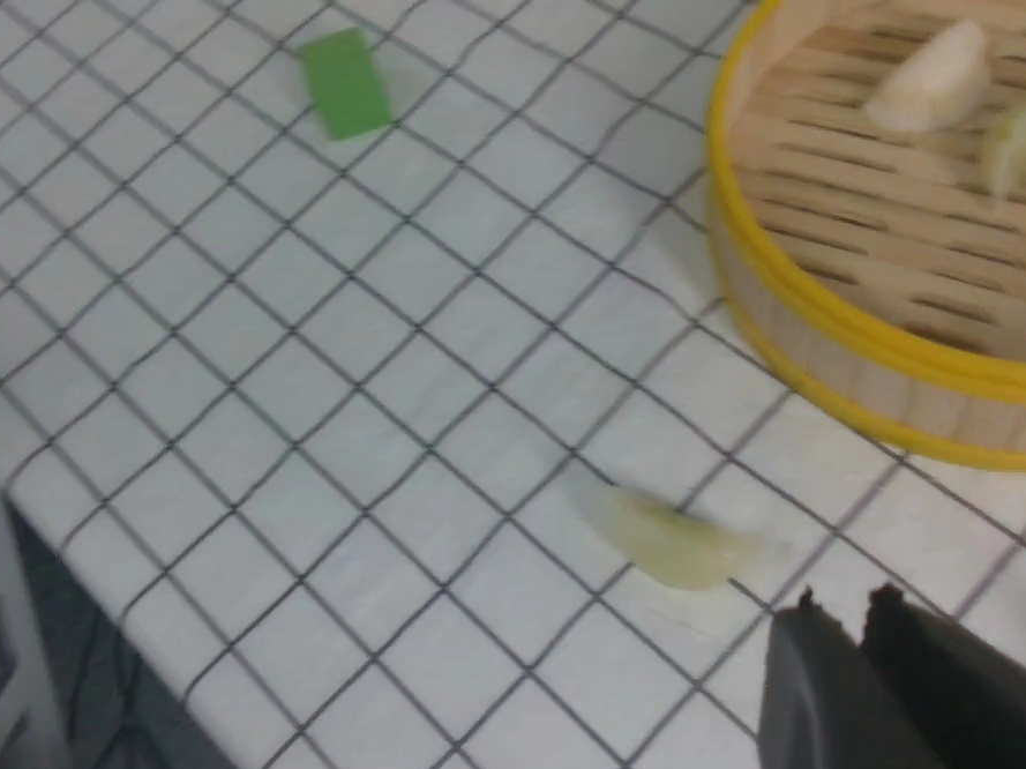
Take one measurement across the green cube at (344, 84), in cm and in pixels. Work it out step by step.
Real span ≈ 3.5 cm
Edge pixels: (312, 96), (377, 73)
Span in pixels = sqrt((377 - 312)^2 + (96 - 73)^2) = 69 px
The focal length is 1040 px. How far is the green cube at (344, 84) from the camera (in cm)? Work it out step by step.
Depth = focal length * real span / span in pixels = 1040 * 3.5 / 69 = 52.8 cm
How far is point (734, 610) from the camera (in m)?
0.390
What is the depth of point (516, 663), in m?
0.401
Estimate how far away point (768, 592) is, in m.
0.390
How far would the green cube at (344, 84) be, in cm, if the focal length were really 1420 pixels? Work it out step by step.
Depth = focal length * real span / span in pixels = 1420 * 3.5 / 69 = 72.0 cm
